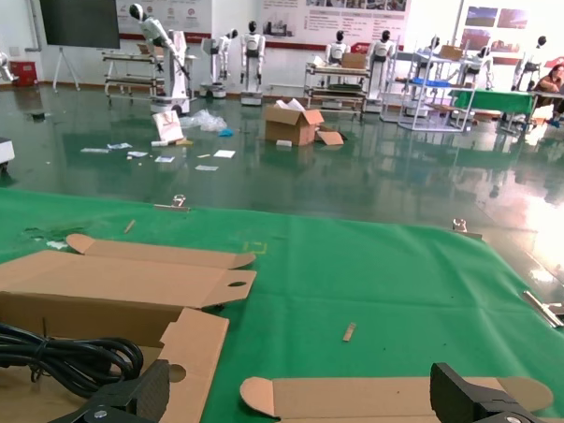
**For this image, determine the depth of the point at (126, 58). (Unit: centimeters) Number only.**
560.0

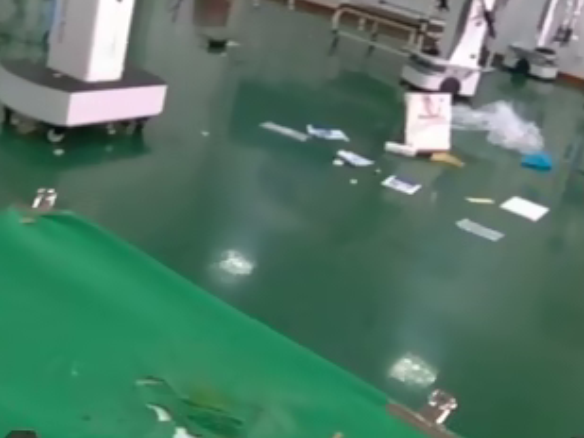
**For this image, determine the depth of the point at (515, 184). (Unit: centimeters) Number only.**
387.4

